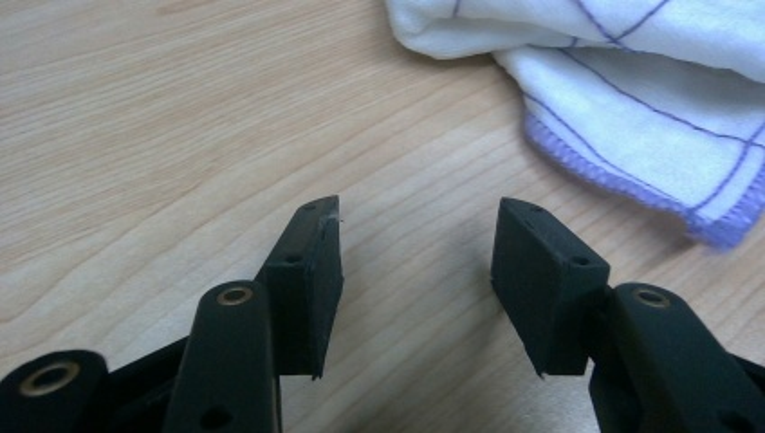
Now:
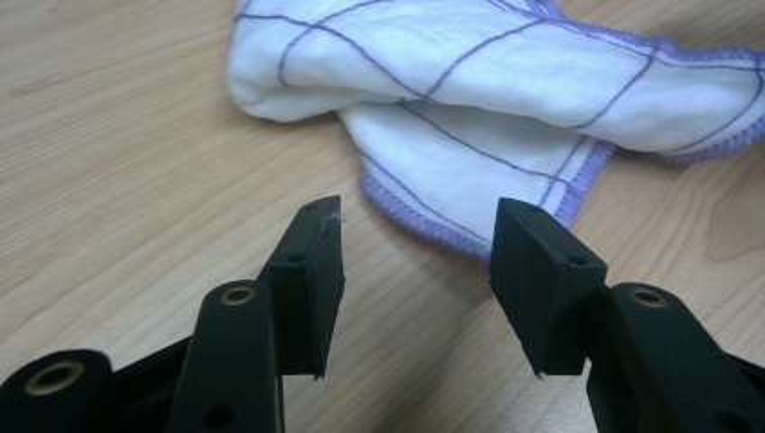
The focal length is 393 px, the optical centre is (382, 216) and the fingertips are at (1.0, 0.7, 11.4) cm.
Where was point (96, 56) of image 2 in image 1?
out of view
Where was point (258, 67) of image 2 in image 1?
out of view
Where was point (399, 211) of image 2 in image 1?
[574, 161]
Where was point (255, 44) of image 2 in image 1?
out of view
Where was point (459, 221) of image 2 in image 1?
[641, 176]
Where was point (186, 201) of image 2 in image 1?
[339, 130]
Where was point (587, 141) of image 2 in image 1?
out of view
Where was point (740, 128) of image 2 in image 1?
out of view
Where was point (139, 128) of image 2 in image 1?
[286, 55]
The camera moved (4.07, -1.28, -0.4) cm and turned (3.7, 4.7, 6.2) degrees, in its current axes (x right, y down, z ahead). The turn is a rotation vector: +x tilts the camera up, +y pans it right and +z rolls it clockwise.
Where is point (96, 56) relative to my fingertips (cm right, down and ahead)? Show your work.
Match in image 1: out of view, so can't triangulate
Depth ≈ 17.8 cm
Right of the camera ≈ -13.1 cm
Down from the camera ≈ -7.3 cm
From the fingertips = (right, down, depth) − fingertips = (-13.1, -7.3, 17.8) − (1.0, 0.7, 11.4) = (-14.1, -8.0, 6.4) cm
Between the fingers? no
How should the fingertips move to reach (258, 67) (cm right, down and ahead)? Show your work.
Match in image 1: out of view, so can't triangulate
Depth ≈ 13.2 cm
Right of the camera = (x − centre x) × depth ÷ focal length = (258 − 382) × 13.2 ÷ 393 = -4.2 cm
Down from the camera = (y − centre y) × depth ÷ focal length = (67 − 216) × 13.2 ÷ 393 = -5.0 cm
From the fingertips = (right, down, depth) − fingertips = (-4.2, -5.0, 13.2) − (1.0, 0.7, 11.4) = (-5.2, -5.7, 1.8) cm
Between the fingers? no
